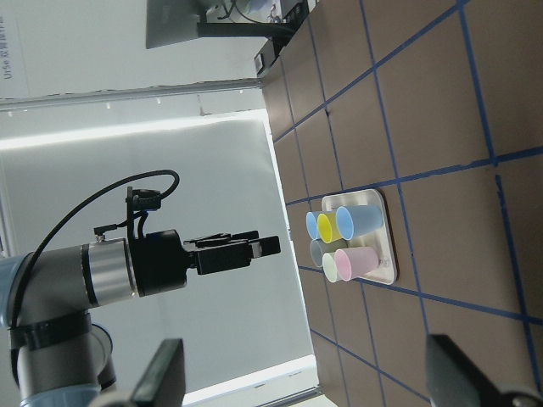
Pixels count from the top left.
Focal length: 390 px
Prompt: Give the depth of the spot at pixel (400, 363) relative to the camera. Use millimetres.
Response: 929

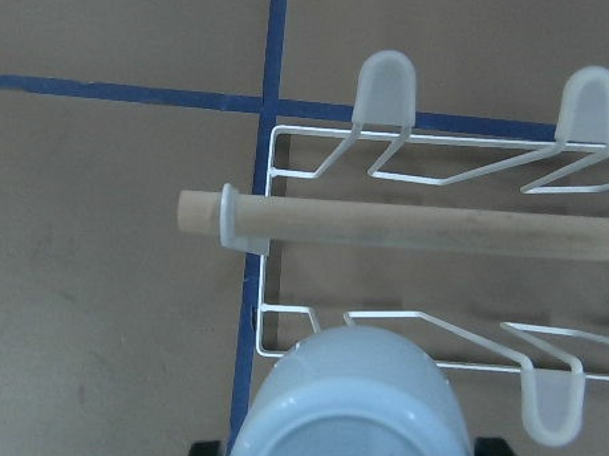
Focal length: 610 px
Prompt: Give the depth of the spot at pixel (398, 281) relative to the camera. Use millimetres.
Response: 359

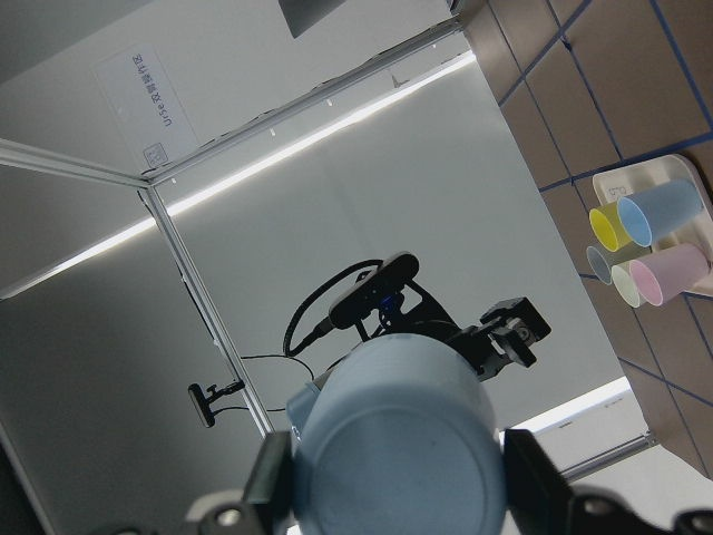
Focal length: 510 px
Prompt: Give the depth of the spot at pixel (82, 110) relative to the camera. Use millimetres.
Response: 2610

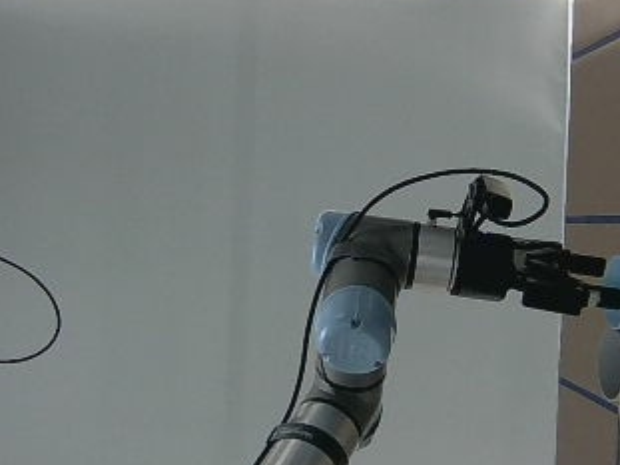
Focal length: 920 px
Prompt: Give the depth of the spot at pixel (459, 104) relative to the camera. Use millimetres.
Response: 2565

